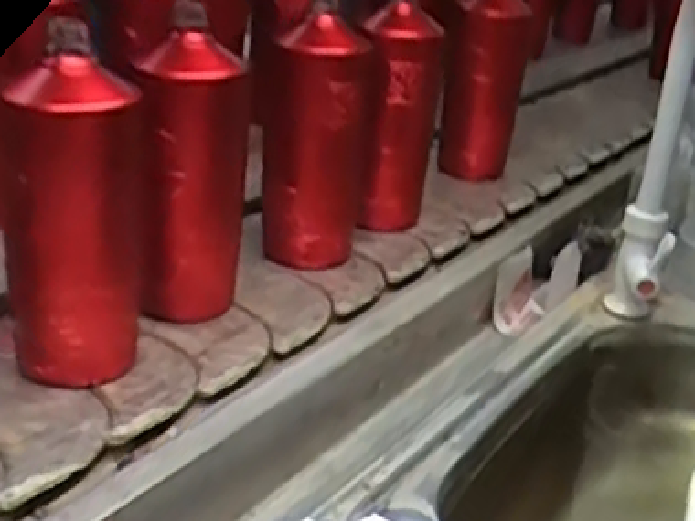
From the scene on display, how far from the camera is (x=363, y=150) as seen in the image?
0.883 m

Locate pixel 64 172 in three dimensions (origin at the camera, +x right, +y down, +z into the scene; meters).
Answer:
(-0.163, -0.051, 0.610)

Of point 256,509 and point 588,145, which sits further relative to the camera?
point 588,145

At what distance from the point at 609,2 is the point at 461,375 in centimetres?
147.8

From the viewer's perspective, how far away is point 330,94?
0.803 metres

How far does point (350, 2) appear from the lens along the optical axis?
2.513m

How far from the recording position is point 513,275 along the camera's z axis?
92.0cm

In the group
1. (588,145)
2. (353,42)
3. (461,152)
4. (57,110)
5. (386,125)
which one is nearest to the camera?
(57,110)

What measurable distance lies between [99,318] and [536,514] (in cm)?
51.4

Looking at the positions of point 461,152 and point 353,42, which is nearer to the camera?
point 353,42

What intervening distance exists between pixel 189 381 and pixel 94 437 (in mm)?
80

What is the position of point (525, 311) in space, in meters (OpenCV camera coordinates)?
(0.162, 0.047, 0.947)

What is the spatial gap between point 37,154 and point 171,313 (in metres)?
0.179

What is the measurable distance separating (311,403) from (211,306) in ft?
0.436

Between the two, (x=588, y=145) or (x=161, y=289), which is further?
(x=588, y=145)

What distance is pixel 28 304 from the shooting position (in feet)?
2.092

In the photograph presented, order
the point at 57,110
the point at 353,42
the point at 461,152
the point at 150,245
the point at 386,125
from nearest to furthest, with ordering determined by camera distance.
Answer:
the point at 57,110 < the point at 150,245 < the point at 353,42 < the point at 386,125 < the point at 461,152

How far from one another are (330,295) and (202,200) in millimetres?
133

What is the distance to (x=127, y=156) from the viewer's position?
63.6 cm

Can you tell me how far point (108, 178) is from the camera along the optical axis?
0.624m

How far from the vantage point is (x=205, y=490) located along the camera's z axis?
593mm

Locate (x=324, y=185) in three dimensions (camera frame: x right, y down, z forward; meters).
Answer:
(-0.018, -0.060, 0.840)

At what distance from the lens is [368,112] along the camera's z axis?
2.860 feet
